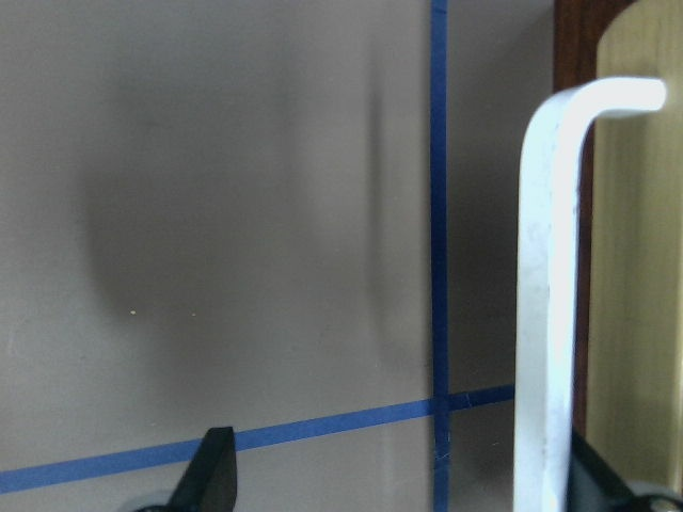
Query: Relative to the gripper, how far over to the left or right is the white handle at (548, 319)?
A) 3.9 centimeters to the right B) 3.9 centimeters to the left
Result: A
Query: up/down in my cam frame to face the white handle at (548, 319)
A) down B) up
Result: B
